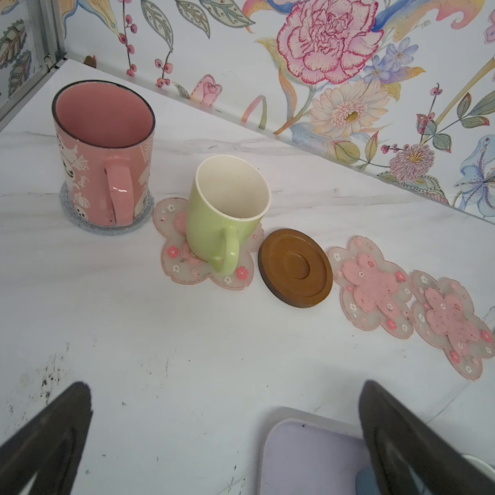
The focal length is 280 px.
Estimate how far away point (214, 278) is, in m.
0.344
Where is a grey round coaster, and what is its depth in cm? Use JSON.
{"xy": [104, 231], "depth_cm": 32.6}
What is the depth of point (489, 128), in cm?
52.6
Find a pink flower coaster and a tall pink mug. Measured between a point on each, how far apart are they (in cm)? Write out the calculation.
Pink flower coaster: at (376, 284), depth ≈ 42.1 cm
Tall pink mug: at (104, 119), depth ≈ 29.2 cm
Difference in the image plane ≈ 40.0 cm
Depth difference = 42.1 − 29.2 = 12.9 cm
Straight-line distance = √(difference in the image plane² + depth difference²) = √(40.0² + 12.9²) = 42.0 cm
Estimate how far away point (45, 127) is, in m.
0.380
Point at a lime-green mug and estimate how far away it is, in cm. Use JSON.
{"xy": [230, 191], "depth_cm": 32.6}
